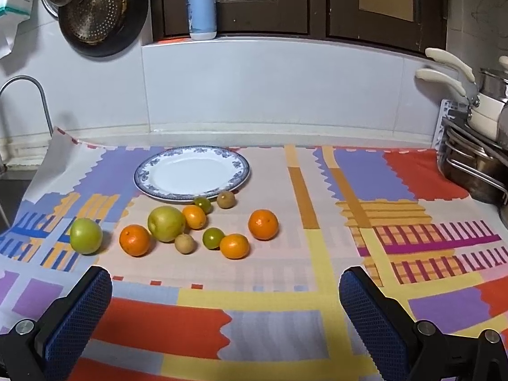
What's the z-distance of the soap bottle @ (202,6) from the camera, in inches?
I'd say 19.0 inches.

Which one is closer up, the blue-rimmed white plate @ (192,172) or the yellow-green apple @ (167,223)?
The yellow-green apple is the nearer one.

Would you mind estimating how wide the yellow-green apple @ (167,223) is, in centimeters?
4.8 centimeters or so.

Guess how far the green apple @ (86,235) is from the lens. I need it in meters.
I'd estimate 0.327 meters.

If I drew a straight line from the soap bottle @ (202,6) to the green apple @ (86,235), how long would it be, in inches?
Close to 18.9 inches.

